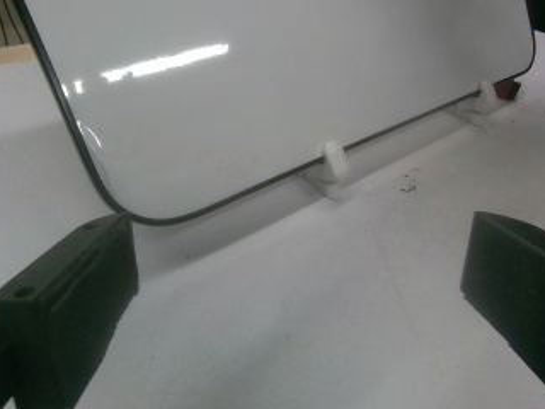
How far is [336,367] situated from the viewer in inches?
6.21

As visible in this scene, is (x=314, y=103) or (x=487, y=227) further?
(x=314, y=103)

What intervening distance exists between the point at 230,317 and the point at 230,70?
4.73 inches

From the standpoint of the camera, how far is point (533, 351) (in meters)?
0.074

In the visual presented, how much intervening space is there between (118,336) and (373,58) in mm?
214

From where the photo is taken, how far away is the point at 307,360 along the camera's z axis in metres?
0.158

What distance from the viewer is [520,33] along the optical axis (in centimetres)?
33.0

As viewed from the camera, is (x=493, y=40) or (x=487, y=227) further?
(x=493, y=40)

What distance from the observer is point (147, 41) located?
0.164m

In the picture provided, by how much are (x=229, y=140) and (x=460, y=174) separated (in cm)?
17.2

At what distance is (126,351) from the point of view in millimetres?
153

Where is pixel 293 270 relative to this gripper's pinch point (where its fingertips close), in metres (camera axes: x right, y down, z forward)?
(0.004, 0.026, 0.077)

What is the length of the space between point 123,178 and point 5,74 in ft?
0.742

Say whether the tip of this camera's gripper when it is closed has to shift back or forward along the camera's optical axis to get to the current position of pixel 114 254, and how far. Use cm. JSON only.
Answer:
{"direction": "back", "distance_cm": 3.3}

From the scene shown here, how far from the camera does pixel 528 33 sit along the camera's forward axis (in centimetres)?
34.0

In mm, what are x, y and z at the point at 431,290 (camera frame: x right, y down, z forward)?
(81, 44, 190)

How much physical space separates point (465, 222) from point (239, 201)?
0.139 metres

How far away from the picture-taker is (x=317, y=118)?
0.213m

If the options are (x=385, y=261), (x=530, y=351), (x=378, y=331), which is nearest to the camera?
(x=530, y=351)

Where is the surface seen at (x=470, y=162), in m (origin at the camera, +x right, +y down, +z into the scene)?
(0.145, -0.030, 0.273)

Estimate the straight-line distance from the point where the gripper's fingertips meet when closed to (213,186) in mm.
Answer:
77

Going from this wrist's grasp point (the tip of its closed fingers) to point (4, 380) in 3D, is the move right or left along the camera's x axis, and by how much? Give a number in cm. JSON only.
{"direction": "left", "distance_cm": 4.9}

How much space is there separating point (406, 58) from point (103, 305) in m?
0.247

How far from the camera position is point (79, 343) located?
0.219ft

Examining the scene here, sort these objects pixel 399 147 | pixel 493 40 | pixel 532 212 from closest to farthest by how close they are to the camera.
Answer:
pixel 532 212 → pixel 399 147 → pixel 493 40

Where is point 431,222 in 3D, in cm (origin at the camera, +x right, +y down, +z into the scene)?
(9.6, 1.1, 22.5)
